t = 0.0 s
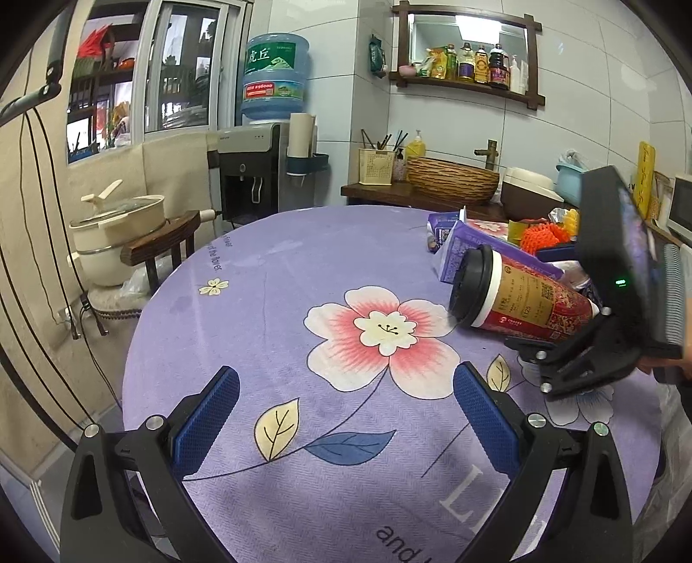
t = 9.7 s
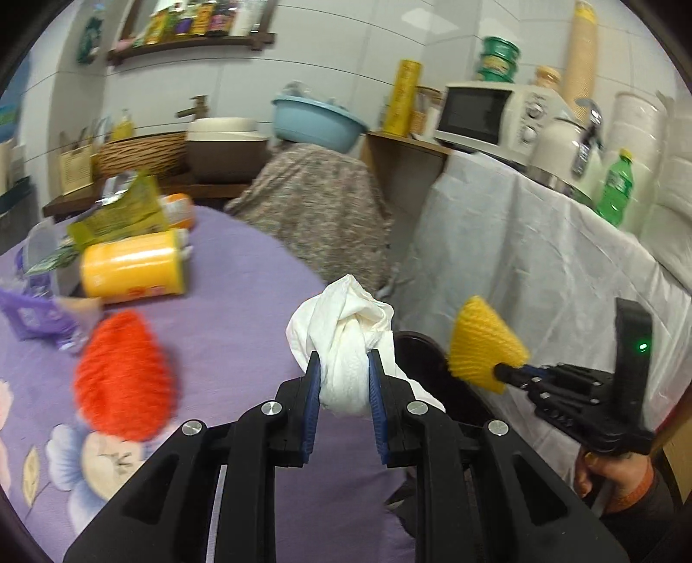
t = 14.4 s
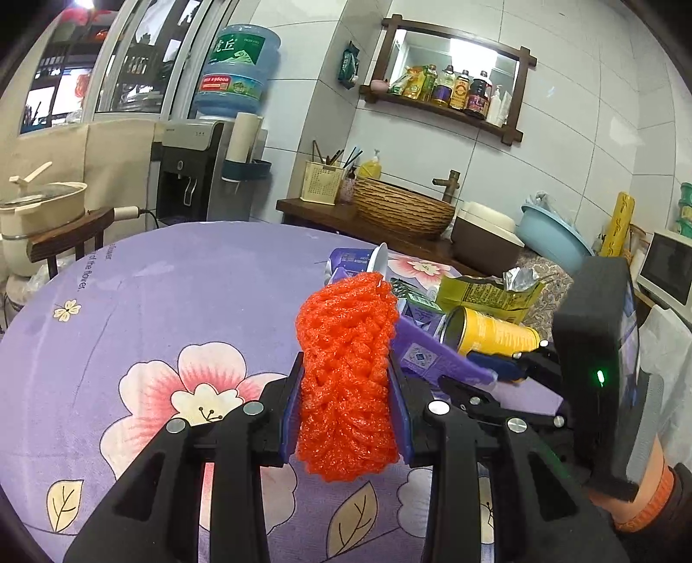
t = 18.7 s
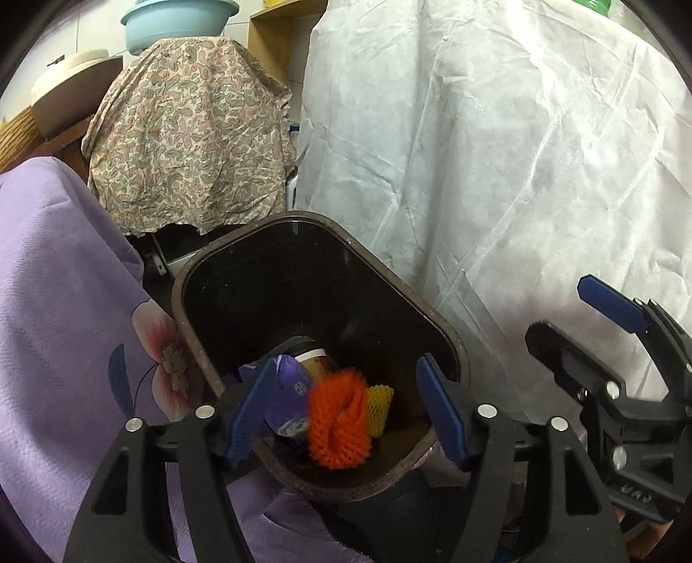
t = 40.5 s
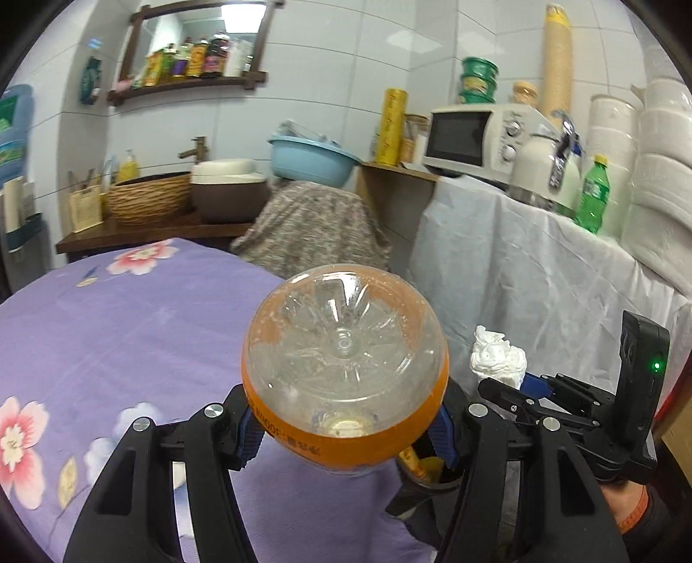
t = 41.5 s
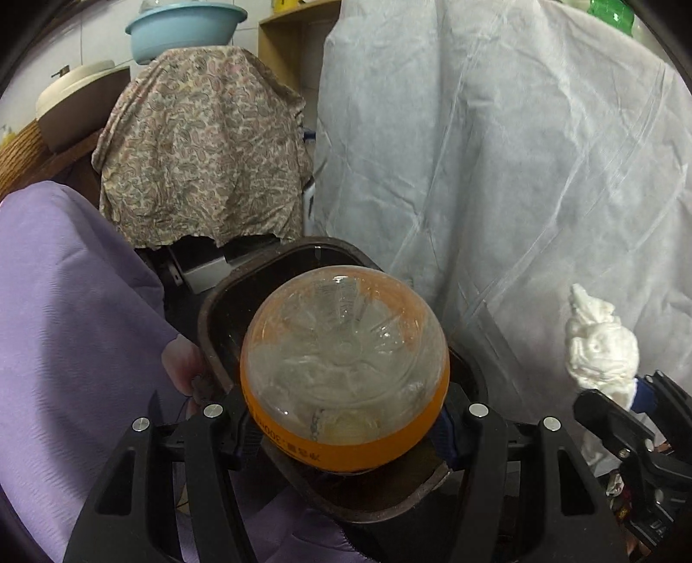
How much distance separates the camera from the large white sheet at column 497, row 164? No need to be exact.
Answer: 20 centimeters or so.
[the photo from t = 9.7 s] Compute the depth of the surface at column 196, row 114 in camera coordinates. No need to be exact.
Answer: It's roughly 72 centimeters from the lens.
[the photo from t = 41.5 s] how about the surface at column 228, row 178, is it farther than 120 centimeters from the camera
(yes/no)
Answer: no
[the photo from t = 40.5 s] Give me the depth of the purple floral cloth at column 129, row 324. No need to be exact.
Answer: Roughly 27 centimeters from the viewpoint.
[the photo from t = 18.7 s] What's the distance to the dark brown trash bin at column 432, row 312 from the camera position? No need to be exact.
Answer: It's about 26 centimeters away.
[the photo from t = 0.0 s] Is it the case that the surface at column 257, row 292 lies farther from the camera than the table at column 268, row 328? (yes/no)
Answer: yes
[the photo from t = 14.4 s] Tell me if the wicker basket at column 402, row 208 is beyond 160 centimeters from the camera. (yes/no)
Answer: no
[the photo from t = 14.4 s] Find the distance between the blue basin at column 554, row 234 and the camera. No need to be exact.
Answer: Close to 65 centimeters.
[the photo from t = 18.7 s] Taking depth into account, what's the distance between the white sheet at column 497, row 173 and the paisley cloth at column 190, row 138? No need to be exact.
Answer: roughly 63 centimeters
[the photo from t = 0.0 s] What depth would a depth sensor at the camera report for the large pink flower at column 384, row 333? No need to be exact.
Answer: Somewhere near 25 centimeters.
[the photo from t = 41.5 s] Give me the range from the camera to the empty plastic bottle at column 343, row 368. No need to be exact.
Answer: The depth is 7 centimeters.
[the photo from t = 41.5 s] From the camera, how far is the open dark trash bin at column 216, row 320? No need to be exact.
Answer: Depth: 27 centimeters.
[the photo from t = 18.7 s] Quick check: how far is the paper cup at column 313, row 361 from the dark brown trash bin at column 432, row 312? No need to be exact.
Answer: About 25 centimeters apart.
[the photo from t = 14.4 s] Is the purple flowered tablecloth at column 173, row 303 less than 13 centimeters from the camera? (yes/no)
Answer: no
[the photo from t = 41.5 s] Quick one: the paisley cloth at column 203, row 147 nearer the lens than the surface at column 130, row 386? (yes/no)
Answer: no
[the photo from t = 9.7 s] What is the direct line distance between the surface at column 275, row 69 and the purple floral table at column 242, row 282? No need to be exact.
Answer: roughly 105 centimeters
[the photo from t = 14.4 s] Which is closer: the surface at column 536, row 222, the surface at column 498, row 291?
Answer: The surface at column 498, row 291 is closer to the camera.
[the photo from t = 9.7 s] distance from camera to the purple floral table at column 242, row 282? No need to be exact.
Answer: That's 28 centimeters.
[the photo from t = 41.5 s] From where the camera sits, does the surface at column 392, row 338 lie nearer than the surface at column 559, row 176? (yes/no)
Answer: yes
